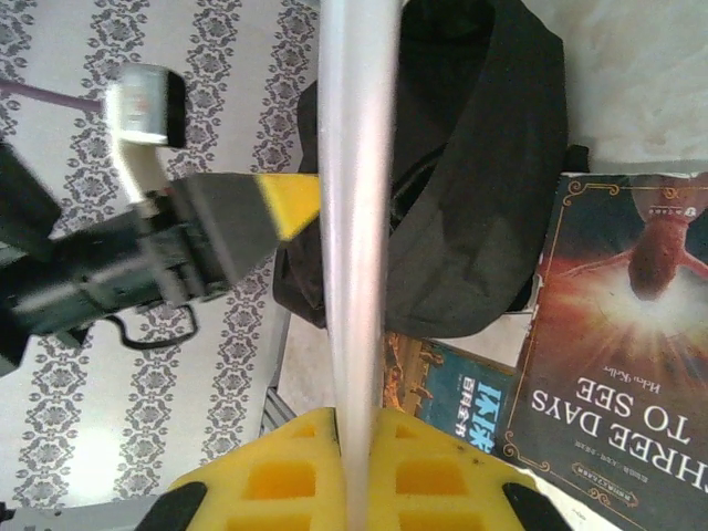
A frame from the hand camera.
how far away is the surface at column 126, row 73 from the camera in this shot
230 mm
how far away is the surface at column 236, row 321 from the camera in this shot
782 mm
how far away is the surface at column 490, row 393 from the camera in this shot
352 mm
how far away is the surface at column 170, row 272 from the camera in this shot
223 mm
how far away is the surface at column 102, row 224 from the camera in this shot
258 mm
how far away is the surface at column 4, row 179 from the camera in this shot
218 mm
